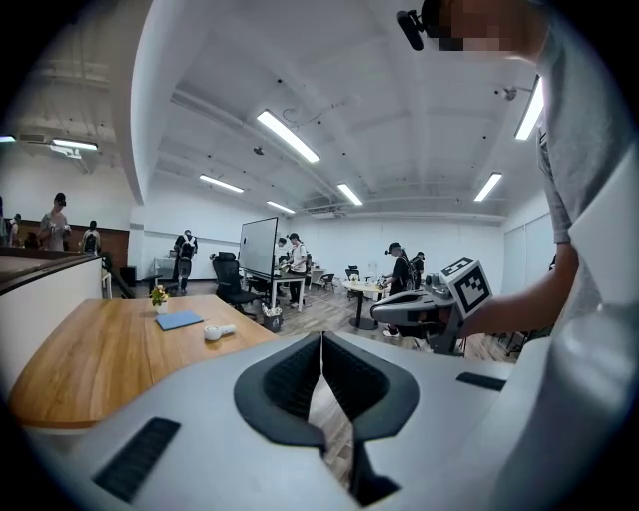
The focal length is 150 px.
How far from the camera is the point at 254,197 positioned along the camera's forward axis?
5106mm

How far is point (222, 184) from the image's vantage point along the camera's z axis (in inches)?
130.19

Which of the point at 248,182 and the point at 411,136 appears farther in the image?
the point at 248,182

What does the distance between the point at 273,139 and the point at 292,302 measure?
367.7 cm

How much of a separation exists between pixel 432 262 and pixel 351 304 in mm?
2769

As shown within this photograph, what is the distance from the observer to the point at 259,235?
2.447 meters

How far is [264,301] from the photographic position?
2.299 metres

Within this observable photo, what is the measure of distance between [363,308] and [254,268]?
2.635 m

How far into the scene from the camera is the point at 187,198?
3539 mm

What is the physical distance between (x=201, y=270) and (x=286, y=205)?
380.8cm

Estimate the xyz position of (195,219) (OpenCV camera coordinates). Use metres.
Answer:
(-3.815, -1.151, 3.833)

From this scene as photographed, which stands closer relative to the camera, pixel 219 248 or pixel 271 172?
pixel 271 172

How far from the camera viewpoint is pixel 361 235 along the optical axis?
5.063 m

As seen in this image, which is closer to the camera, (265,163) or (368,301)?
(265,163)

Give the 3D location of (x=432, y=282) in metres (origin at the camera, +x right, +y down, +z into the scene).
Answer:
(0.201, 0.047, 0.226)

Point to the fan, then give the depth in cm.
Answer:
(218, 332), 52.6 cm

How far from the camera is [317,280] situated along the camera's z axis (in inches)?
211.64

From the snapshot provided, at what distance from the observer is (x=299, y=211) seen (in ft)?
18.874
